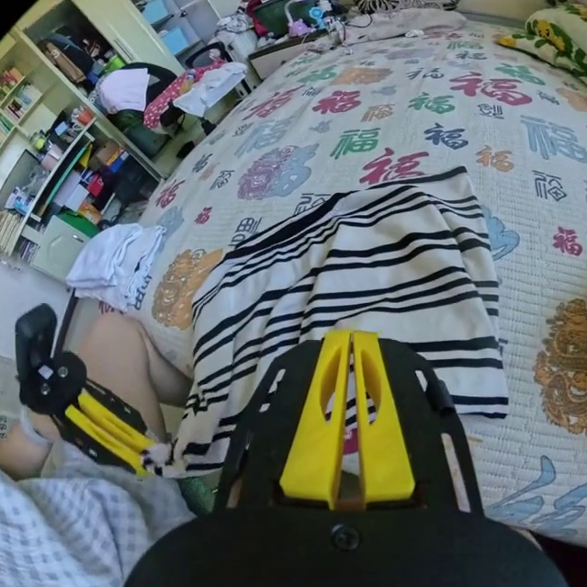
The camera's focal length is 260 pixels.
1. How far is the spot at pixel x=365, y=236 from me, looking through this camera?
16.1 in
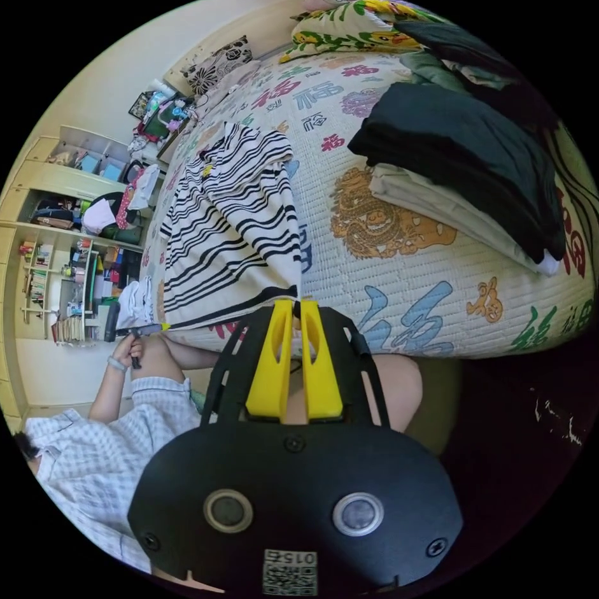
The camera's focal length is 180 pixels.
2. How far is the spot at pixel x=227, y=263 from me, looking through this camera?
15.3 in
